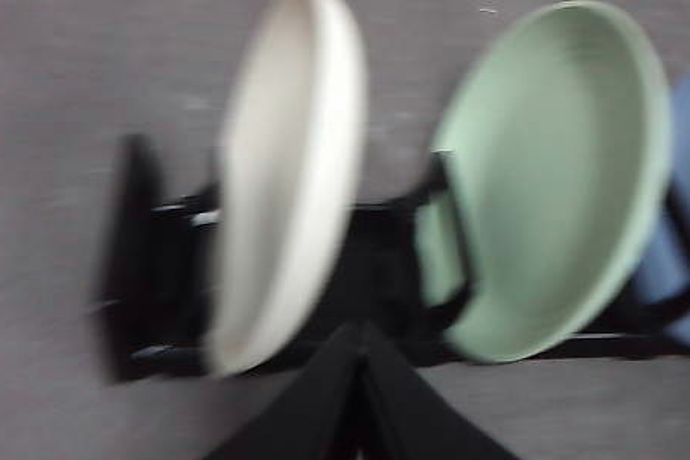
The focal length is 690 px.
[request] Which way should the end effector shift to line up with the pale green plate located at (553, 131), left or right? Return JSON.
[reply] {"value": "right"}
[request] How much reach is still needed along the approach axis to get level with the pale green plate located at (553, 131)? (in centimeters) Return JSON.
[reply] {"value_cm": 28.5}
